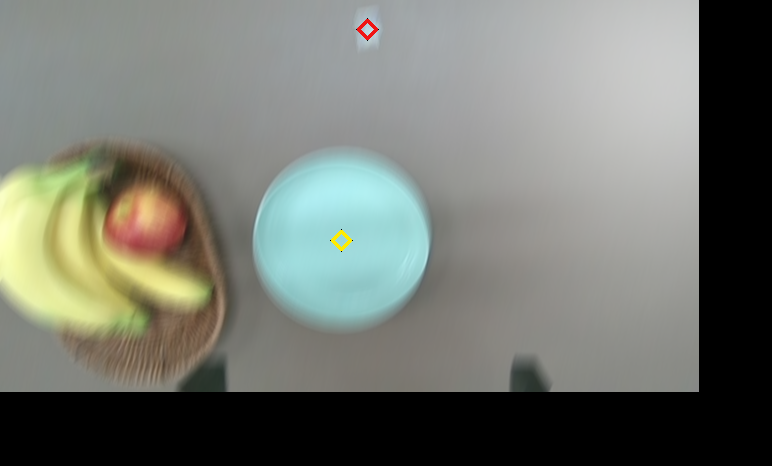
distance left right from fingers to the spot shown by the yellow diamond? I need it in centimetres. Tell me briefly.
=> Best guess: 5.9 cm to the left.
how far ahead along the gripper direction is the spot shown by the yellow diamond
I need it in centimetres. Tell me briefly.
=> Looks like 39.8 cm.
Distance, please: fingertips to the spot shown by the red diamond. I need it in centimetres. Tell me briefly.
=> Around 44.0 cm, I'd say.
